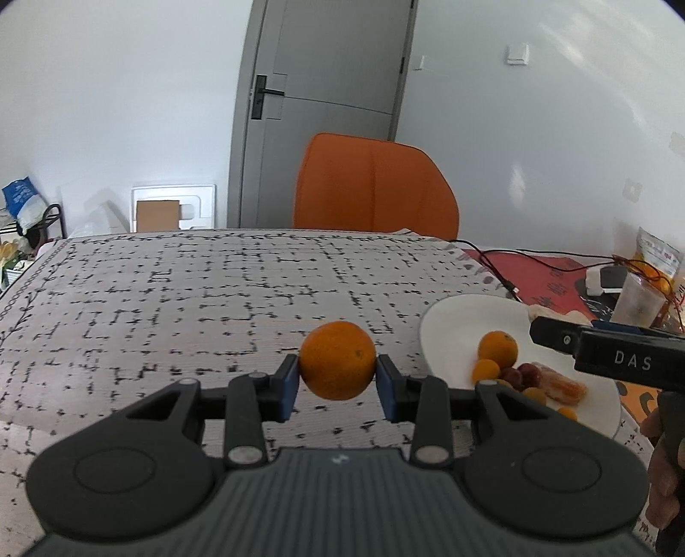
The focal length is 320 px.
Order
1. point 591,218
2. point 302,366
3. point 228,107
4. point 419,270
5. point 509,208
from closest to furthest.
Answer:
1. point 302,366
2. point 419,270
3. point 591,218
4. point 509,208
5. point 228,107

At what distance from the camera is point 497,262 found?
540 mm

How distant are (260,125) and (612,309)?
1.57m

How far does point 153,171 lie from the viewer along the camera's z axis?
1.33 metres

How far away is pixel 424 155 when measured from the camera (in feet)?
2.70

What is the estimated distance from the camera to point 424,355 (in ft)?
0.70

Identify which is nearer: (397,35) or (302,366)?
(302,366)

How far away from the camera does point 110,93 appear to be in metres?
1.04

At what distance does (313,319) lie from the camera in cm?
29.1

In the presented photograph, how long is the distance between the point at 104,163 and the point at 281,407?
5.756 ft

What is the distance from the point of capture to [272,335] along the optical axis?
0.26 meters

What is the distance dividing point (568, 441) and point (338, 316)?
25.5 centimetres

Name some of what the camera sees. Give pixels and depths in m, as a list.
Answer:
- peeled segment (561, 384): 0.220 m
- white plate (454, 319): 0.281 m
- orange chair (375, 189): 0.795 m

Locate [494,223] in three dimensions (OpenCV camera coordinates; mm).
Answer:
(550, -222, 1019)

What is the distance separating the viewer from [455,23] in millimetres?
1011

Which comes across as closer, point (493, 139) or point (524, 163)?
point (524, 163)

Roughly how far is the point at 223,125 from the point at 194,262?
1308 millimetres

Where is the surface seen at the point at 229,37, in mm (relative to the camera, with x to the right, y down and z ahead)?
(-531, -1195, 1117)
